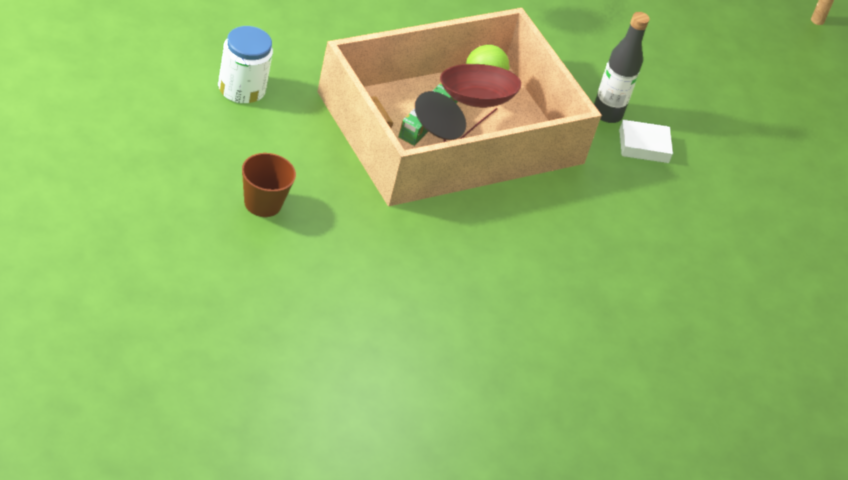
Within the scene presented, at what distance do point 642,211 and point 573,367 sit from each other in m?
0.415

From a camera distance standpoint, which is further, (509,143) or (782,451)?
(509,143)

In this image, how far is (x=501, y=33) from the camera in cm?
359.3

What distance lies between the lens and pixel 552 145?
11.206 ft

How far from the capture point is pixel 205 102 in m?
3.420

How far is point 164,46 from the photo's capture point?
3502 mm

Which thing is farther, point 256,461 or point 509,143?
point 509,143

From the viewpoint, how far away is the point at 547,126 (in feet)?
11.050

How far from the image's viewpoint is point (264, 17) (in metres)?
3.612

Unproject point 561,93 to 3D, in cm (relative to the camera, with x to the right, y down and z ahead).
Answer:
(24.9, -26.5, 349.9)

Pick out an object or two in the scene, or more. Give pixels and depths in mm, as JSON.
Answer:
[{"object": "bowl", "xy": [480, 84], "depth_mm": 3468}, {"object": "cup", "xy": [266, 183], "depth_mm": 3283}]

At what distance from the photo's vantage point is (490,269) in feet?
10.727

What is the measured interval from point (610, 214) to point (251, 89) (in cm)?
67.1

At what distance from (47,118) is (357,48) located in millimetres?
558

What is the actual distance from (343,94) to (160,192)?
0.380 metres

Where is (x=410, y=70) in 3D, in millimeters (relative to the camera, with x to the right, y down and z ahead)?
(-25, -311, 3552)

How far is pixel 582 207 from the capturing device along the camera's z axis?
342.0 cm

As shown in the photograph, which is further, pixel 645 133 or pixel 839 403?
pixel 645 133
